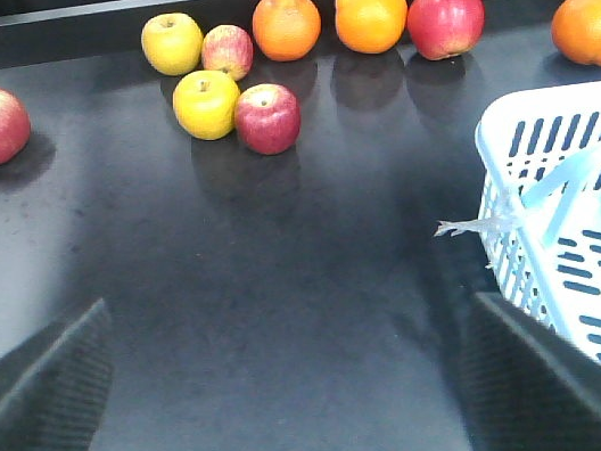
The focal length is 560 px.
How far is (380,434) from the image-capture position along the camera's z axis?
0.464 meters

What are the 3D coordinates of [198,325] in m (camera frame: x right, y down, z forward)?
(-0.094, 0.091, 0.526)

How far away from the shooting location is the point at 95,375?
4.37 inches

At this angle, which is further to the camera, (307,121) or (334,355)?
(307,121)

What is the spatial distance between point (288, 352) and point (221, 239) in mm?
141

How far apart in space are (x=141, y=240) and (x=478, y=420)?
514 mm

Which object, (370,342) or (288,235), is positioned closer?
(370,342)

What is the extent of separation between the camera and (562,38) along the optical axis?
0.673 meters

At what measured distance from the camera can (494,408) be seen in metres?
0.108

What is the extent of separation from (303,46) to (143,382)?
1.463 feet

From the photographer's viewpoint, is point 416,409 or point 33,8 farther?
point 33,8

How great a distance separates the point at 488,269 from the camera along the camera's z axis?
0.543 metres

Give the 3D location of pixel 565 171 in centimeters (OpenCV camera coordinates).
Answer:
(16.4, -3.4, 35.7)

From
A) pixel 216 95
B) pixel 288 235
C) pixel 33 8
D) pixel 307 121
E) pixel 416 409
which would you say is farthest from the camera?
pixel 33 8

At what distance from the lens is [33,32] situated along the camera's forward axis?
742mm

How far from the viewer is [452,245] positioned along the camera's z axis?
1.840 ft

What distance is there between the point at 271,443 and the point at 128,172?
1.129ft

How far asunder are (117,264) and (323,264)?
0.207 m

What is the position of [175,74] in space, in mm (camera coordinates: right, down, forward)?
(-164, -198, 731)

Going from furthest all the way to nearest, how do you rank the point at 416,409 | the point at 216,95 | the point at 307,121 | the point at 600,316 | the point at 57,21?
the point at 57,21
the point at 307,121
the point at 216,95
the point at 600,316
the point at 416,409

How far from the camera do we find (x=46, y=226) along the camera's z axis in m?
0.606

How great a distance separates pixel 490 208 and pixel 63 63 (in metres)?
0.607

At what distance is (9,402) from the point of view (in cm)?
8.1
